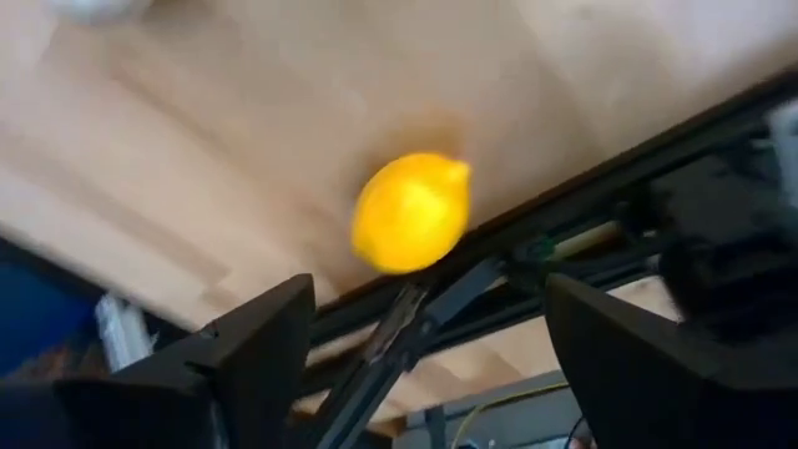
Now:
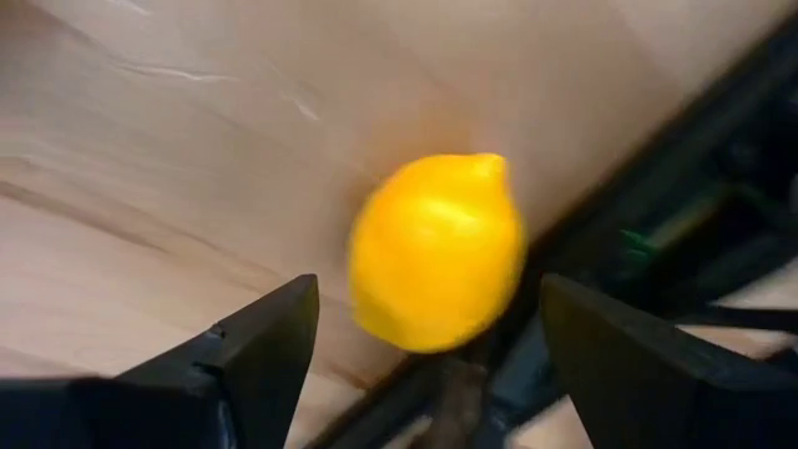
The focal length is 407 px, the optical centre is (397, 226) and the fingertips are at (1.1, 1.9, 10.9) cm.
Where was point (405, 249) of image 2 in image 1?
[396, 208]
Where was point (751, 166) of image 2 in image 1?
[622, 213]
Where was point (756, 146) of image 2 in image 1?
[630, 204]
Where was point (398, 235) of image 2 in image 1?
[394, 198]
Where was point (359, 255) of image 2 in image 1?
[364, 207]
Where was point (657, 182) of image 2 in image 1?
[567, 208]
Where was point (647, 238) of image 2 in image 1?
[555, 242]
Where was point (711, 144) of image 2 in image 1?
[602, 194]
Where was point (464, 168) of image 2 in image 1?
[446, 168]
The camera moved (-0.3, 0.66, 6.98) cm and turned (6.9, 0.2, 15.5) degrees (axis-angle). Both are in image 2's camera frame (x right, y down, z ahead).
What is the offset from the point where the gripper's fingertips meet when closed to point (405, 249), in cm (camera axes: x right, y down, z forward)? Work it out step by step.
Match in image 1: (396, 208)
Lens distortion: small
Without the rotation = (396, 208) rotated by (-6.9, -0.2, -15.5) degrees = (396, 258)
Parallax in x = 396 - 405 = -9 px, too small to triangulate
Depth ≈ 11.4 cm
Right of the camera = (x - centre x) × depth / focal length = (405 - 397) × 11.4 / 407 = 0.2 cm
Down from the camera = (y - centre y) × depth / focal length = (249 - 226) × 11.4 / 407 = 0.6 cm
Offset = (right, down, depth) - fingertips = (0.2, 0.6, 11.4) - (1.1, 1.9, 10.9) = (-0.9, -1.3, 0.5) cm
If I closed now, would that point be between the fingertips? maybe
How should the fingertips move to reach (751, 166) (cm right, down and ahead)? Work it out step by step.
Match in image 1: (622, 213)
Lens distortion: small
Without the rotation = (622, 213) rotated by (-6.9, -0.2, -15.5) degrees = (614, 202)
Parallax in x = 614 - 751 = -137 px
Pixels from centre = 614 - 397 = 217 px
Depth = (focal length × move right - pixels from centre × move ahead) / parallax = (407 × (-0.3) - 217 × 6.98) / (-137) = (-122.1 - 1514.66) / (-137) = -1636.76 / (-137) = 11.9 cm
Right of the camera ≈ 10.5 cm
Down from the camera ≈ -1.8 cm
Offset = (right, down, depth) - fingertips = (10.5, -1.8, 11.9) - (1.1, 1.9, 10.9) = (9.4, -3.7, 1.0) cm
If I closed now, would that point be between the fingertips? no
